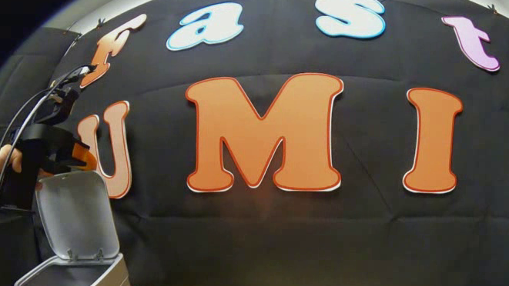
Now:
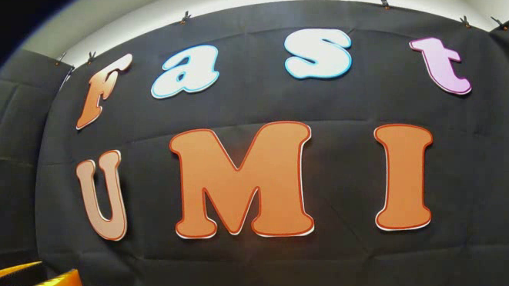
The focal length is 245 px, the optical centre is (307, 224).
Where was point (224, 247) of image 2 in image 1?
[240, 201]
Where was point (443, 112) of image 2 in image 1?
[473, 84]
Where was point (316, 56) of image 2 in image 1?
[348, 17]
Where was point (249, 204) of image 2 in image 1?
[271, 154]
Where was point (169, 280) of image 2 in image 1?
[175, 240]
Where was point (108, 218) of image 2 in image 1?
[110, 174]
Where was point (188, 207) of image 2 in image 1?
[202, 158]
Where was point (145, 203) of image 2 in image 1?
[153, 156]
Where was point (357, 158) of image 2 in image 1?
[388, 117]
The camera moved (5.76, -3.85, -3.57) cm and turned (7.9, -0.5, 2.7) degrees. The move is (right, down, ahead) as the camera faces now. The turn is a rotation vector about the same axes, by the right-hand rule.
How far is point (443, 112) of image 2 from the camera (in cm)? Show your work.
Match in image 1: (473, 84)
Lens distortion: too large to triangulate
Estimated depth ≈ 52.9 cm
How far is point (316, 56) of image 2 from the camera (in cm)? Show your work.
Match in image 1: (348, 17)
Lens distortion: too large to triangulate
Estimated depth ≈ 51.5 cm
